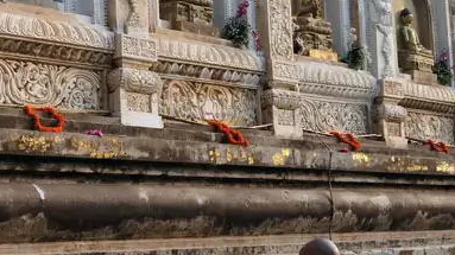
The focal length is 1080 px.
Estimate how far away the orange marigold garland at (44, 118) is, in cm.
846.1
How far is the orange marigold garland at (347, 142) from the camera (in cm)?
1175.0
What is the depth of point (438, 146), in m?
13.484
